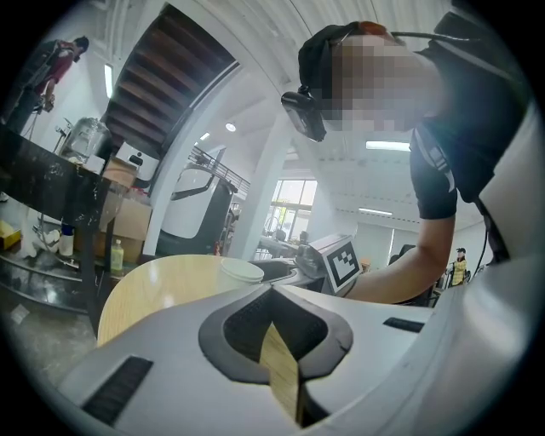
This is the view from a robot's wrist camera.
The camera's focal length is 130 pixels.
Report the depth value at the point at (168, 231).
Roughly 1076 millimetres.
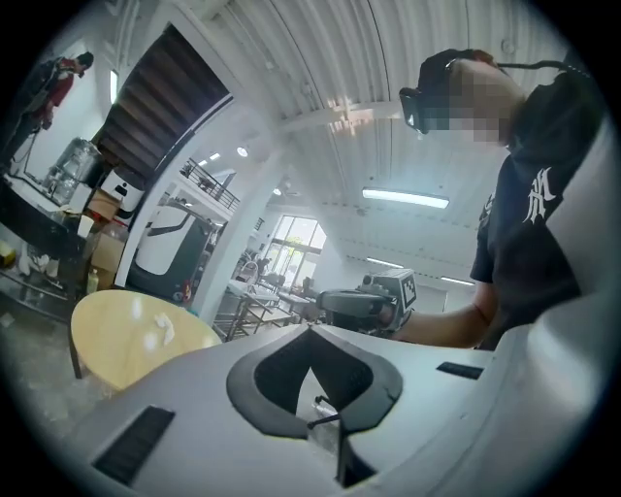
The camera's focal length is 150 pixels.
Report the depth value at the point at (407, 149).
Roughly 1379 millimetres.
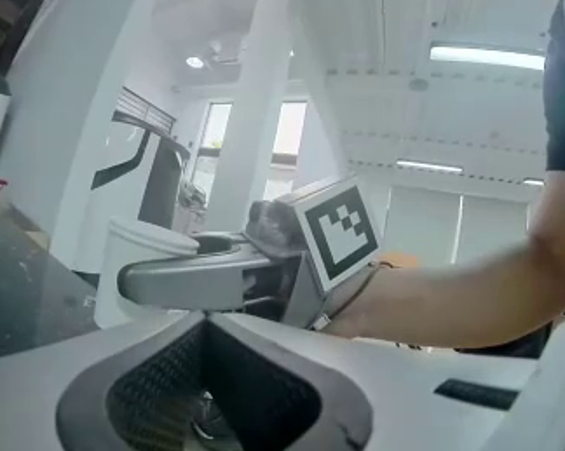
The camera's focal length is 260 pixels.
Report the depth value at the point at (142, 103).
Roughly 6106 millimetres.
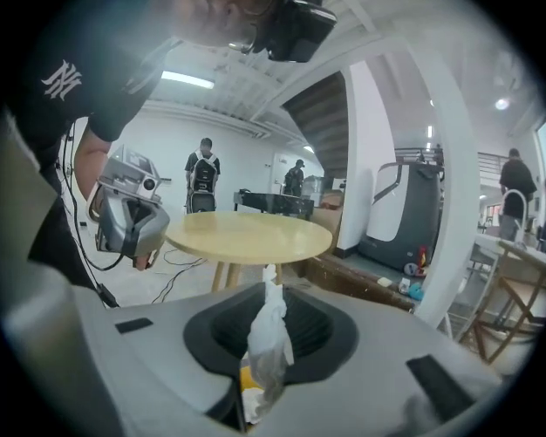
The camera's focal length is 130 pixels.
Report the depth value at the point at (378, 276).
Roughly 854 millimetres.
